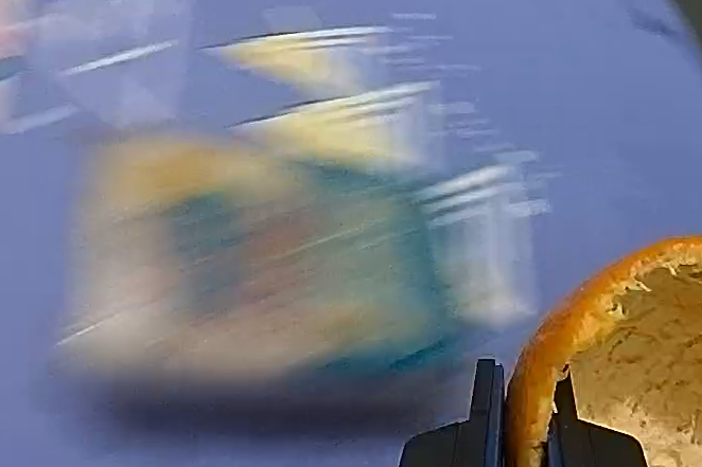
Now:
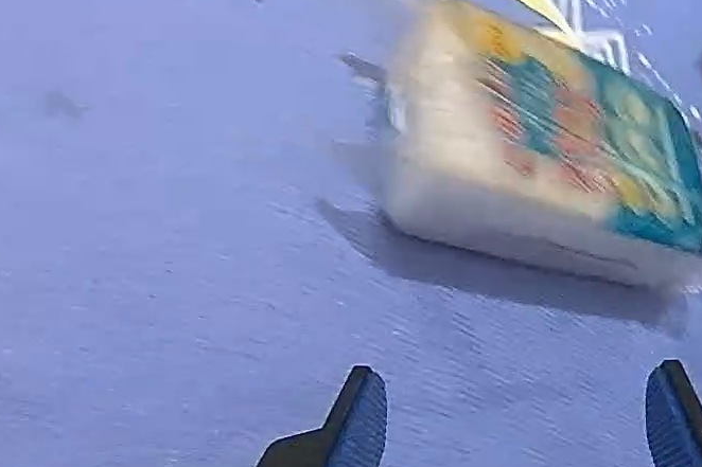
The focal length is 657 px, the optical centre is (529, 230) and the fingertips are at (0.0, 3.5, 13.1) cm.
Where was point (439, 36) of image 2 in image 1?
[128, 185]
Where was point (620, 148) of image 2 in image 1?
[332, 274]
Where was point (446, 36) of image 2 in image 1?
[136, 183]
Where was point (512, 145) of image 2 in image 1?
[188, 307]
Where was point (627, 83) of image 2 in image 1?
[367, 182]
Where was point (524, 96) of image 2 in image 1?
[218, 239]
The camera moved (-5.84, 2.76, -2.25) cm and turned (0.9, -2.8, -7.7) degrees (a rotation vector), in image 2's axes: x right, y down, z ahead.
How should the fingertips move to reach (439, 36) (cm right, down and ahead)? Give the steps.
In image 1: (128, 185)
Lens distortion: too large to triangulate
Depth ≈ 16.2 cm
Right of the camera ≈ -2.3 cm
Down from the camera ≈ -5.0 cm
From the fingertips = (right, down, depth) - fingertips = (-2.3, -5.0, 16.2) - (0.0, 3.5, 13.1) = (-2.3, -8.5, 3.1) cm
Between the fingers? no
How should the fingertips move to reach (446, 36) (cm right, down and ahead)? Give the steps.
In image 1: (136, 183)
Lens distortion: too large to triangulate
Depth ≈ 16.2 cm
Right of the camera ≈ -2.1 cm
Down from the camera ≈ -5.0 cm
From the fingertips = (right, down, depth) - fingertips = (-2.1, -5.0, 16.2) - (0.0, 3.5, 13.1) = (-2.1, -8.5, 3.1) cm
Between the fingers? no
